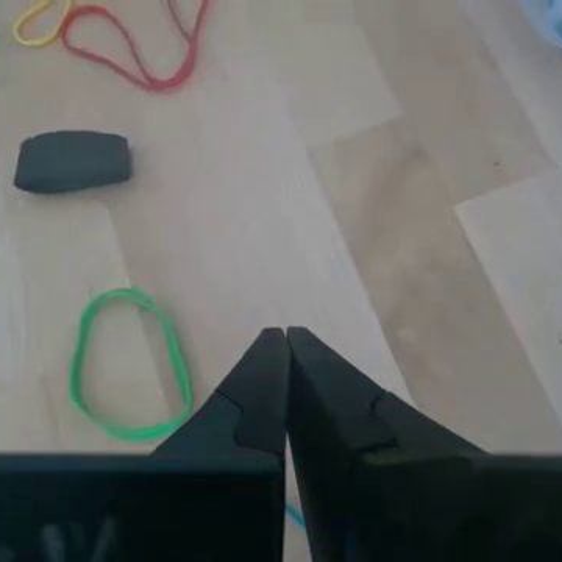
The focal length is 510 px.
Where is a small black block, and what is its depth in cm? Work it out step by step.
Pixel: (72, 161)
Endpoints: (17, 162), (131, 162)
Span in pixels = 131 - 17 = 114 px
True span ≈ 5.1 cm
Depth = focal length * true span / span in pixels = 510 * 5.1 / 114 = 22.8 cm
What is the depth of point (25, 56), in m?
0.263
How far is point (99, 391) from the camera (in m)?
0.213
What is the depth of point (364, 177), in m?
0.223
